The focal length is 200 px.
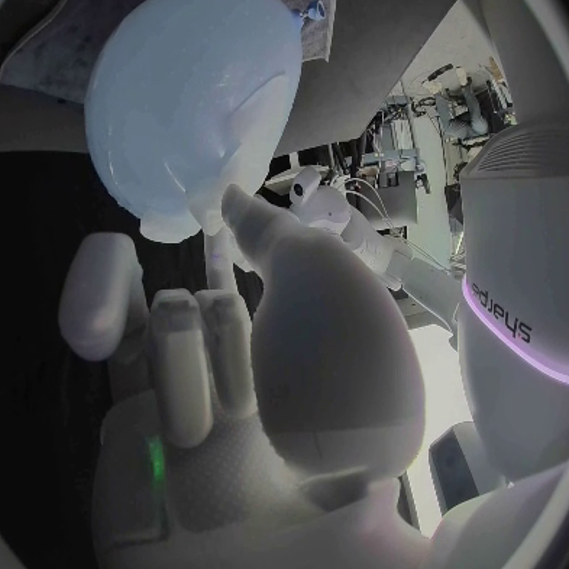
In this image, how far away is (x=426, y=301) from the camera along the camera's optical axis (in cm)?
46.0

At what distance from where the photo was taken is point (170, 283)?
2.814 ft

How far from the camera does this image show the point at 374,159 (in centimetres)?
115.3

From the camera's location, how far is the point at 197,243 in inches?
46.21

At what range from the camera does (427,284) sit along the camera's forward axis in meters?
0.451

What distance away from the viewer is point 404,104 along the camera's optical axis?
1.011 metres

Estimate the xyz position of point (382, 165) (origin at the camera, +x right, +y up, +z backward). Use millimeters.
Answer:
(723, 665, -1208)

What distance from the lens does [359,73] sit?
254mm

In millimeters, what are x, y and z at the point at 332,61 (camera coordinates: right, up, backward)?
(86, 279, -225)

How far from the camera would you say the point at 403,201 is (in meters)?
1.262

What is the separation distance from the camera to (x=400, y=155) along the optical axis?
3.663ft
